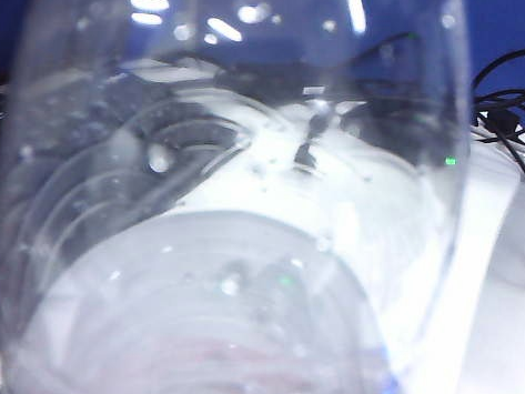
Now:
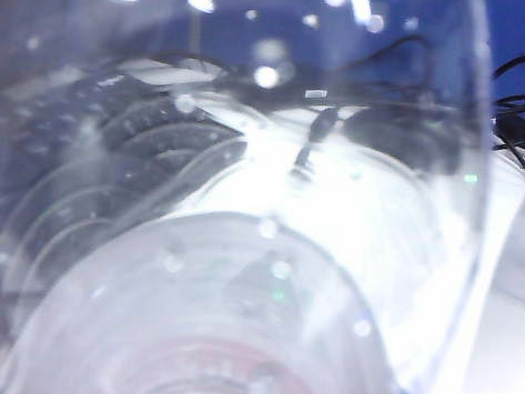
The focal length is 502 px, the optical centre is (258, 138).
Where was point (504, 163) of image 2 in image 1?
[498, 156]
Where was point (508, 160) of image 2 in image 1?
[501, 153]
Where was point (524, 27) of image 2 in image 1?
[513, 24]
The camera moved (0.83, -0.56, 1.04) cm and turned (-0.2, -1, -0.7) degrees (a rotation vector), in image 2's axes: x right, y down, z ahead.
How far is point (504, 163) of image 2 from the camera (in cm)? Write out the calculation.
Same point in image 1: (498, 156)
Lens distortion: small
Without the rotation = (498, 156) rotated by (0.2, 1, 0.7) degrees = (509, 157)
Shift in y = 157 − 163 = -6 px, too small to triangulate
Depth ≈ 43.9 cm
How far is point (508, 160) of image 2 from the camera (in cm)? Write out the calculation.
Same point in image 1: (501, 153)
Lens distortion: small
Without the rotation = (501, 153) rotated by (0.2, 1, 0.7) degrees = (512, 154)
Shift in y = 154 − 160 = -6 px, too small to triangulate
Depth ≈ 45.2 cm
